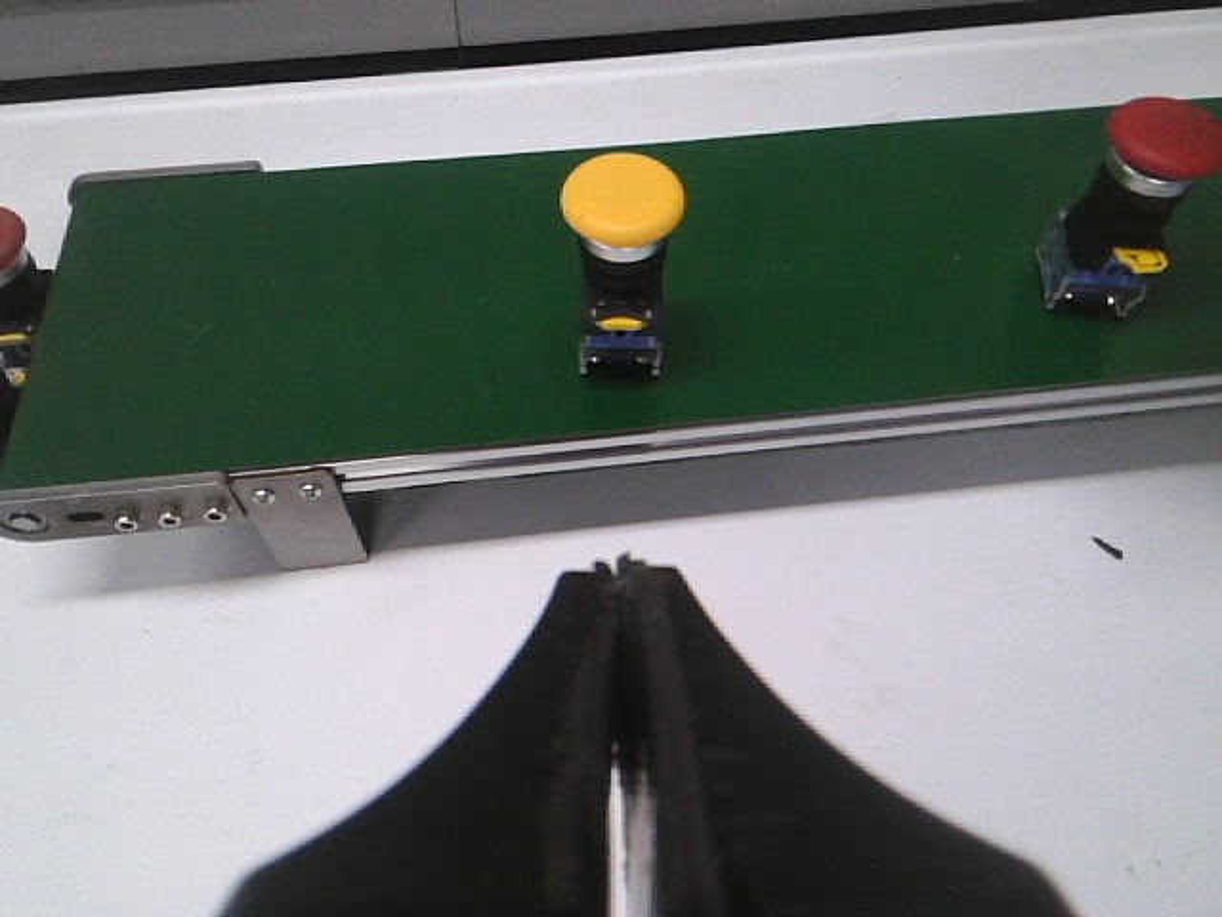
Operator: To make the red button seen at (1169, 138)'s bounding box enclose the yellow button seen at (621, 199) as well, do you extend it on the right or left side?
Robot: Left
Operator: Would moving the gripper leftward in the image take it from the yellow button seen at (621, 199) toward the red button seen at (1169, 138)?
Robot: No
